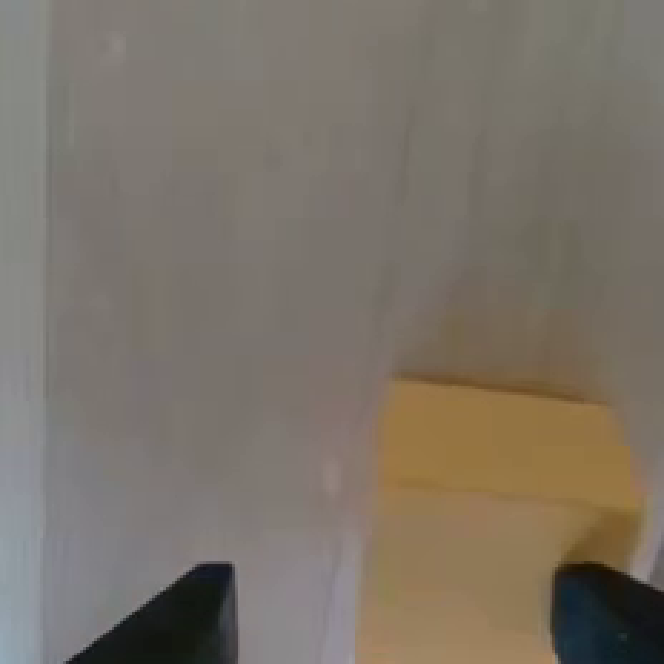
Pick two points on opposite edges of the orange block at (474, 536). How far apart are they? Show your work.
Physical size ≈ 2.9 cm
Edges: (372, 523), (628, 558)
Size in pixels = sqrt((628 - 372)^2 + (558 - 523)^2) = 258 px
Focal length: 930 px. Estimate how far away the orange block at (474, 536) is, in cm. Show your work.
Depth = focal length * physical size / size in pixels = 930 * 2.9 / 258 = 10.5 cm
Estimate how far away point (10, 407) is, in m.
0.130
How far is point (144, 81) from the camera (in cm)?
10.8
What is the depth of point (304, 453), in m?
0.128
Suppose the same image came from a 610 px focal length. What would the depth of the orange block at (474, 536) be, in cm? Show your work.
Depth = focal length * physical size / size in pixels = 610 * 2.9 / 258 = 6.9 cm
